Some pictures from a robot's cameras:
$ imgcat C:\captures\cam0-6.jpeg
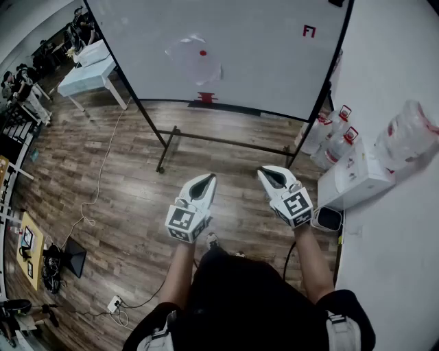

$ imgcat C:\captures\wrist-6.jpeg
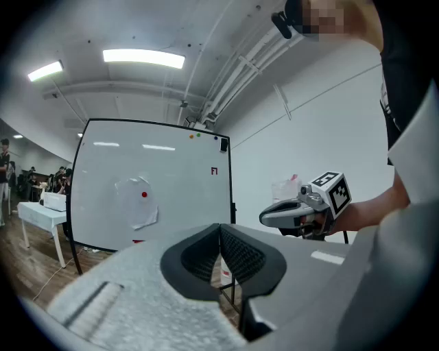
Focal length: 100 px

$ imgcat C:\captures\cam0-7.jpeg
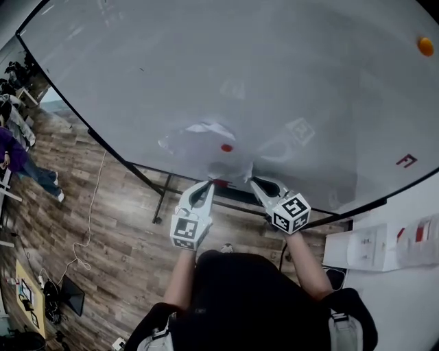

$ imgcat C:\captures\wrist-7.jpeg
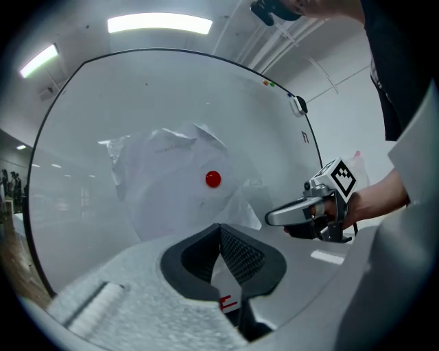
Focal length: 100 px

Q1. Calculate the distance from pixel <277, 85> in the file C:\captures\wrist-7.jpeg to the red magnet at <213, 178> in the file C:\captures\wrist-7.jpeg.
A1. Around 628 millimeters.

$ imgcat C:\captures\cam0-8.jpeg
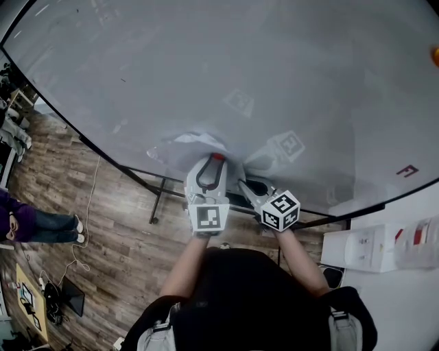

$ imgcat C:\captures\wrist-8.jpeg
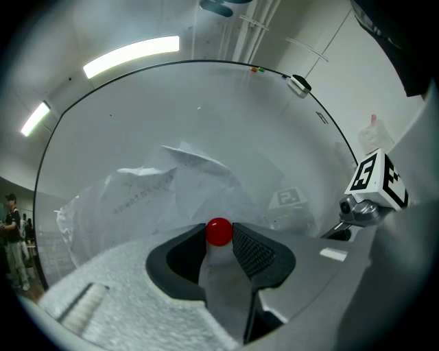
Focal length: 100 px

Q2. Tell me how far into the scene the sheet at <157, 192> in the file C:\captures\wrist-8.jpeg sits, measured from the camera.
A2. Roughly 105 millimeters from the viewpoint.

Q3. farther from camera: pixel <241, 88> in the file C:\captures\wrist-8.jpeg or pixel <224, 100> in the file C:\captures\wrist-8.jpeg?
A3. It's pixel <241, 88> in the file C:\captures\wrist-8.jpeg.

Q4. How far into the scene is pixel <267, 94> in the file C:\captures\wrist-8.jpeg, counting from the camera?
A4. Close to 230 millimeters.

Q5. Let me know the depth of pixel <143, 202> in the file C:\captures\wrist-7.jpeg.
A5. It's roughly 148 millimeters from the lens.

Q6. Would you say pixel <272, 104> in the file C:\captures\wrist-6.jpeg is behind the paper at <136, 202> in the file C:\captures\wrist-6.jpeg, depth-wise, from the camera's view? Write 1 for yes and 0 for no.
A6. 1

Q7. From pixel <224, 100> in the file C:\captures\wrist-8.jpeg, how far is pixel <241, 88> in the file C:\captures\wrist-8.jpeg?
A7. ~88 millimeters

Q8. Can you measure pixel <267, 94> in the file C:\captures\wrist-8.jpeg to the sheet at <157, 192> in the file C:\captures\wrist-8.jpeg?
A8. I'd say 337 millimeters.

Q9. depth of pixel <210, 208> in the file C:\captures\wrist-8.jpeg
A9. That's 113 millimeters.

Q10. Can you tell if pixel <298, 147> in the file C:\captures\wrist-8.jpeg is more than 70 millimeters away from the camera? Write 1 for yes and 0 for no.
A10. 1

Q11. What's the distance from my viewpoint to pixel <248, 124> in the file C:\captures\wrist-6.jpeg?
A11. Approximately 1675 millimeters.

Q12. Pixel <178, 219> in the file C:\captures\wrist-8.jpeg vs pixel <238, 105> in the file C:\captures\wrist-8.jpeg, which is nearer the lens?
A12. Pretty sure it's pixel <178, 219> in the file C:\captures\wrist-8.jpeg.

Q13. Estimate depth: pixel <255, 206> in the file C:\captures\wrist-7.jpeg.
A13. Maybe 229 millimeters.

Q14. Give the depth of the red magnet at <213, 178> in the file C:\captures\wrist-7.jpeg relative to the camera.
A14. 201 millimeters.

